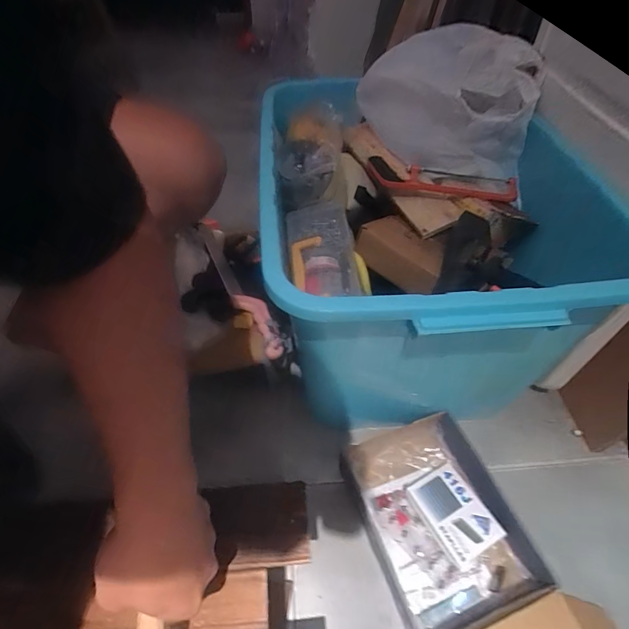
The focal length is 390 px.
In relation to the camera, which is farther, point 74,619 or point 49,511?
point 49,511

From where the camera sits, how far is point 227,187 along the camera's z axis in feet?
3.85

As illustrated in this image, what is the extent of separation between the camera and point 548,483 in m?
0.63

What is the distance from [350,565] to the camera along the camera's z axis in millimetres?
552

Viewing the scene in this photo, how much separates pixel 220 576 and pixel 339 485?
0.865 feet

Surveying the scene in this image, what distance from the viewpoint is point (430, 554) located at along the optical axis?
0.55 m

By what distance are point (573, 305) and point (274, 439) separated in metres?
0.48

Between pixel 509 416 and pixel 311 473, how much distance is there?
0.36 metres

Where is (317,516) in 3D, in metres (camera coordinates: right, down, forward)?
(0.005, 0.308, 0.590)

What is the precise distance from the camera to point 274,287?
1.275 ft

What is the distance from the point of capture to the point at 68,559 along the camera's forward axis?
15.66 inches

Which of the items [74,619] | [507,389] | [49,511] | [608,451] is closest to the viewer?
[74,619]

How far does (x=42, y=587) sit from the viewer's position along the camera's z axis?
0.38 meters

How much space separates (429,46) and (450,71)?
0.09 meters

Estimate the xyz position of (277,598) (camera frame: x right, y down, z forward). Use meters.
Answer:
(-0.050, 0.388, 0.529)

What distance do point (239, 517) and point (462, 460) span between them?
35.5 cm

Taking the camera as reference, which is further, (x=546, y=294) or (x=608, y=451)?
(x=608, y=451)

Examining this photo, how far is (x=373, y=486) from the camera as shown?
61.5cm

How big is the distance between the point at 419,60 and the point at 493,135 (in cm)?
18.8

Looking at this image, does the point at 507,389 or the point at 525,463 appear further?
the point at 525,463

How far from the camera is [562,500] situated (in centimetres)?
61.5

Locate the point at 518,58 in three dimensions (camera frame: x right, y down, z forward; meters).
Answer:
(0.319, -0.401, 0.606)

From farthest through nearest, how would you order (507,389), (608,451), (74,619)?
(608,451) → (507,389) → (74,619)
